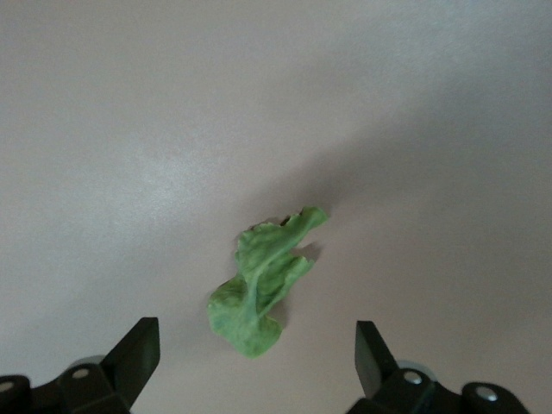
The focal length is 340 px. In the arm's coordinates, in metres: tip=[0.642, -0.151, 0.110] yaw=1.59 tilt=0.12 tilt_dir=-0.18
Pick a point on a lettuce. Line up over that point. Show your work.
Lettuce: pixel (263, 285)
Spot straight below the gripper: (267, 273)
Error right in the picture ≈ -0.003 m
Error up in the picture ≈ -0.007 m
Picture right, in the arm's axes = (cos(yaw), sin(yaw)) = (cos(1.59), sin(1.59)) = (-0.019, 1.000)
Picture up, in the arm's axes = (-sin(yaw), cos(yaw)) = (-1.000, -0.019)
Move = error right * picture right + error up * picture up = -0.003 * (-0.019, 1.000) + (-0.007) * (-1.000, -0.019) = (0.007, -0.003) m
Target = tip + move = (0.642, -0.151) + (0.007, -0.003) = (0.649, -0.154) m
Distance to move = sqrt(0.007^2 + (-0.003)^2) = 0.008 m
Already lined up (within 0.02 m)? 0.008 < 0.02, so yes
